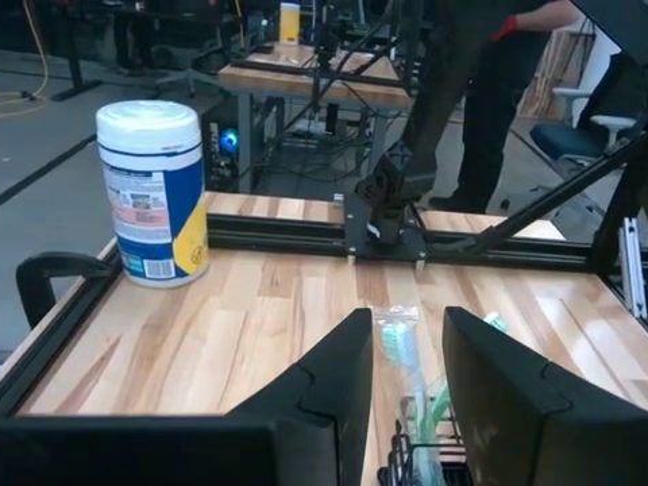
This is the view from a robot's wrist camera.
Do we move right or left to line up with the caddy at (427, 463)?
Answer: Right, judging by the image.
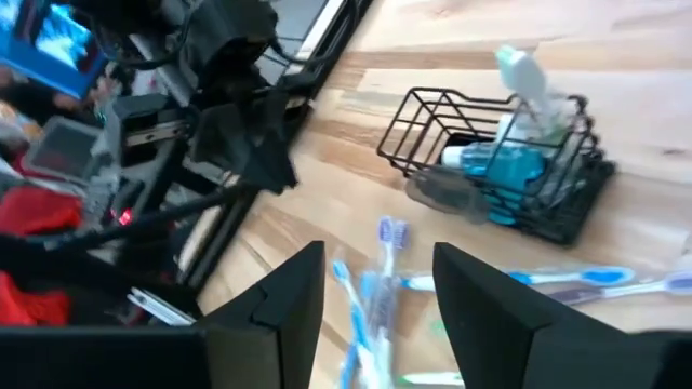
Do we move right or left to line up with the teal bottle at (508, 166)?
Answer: Right, judging by the image.
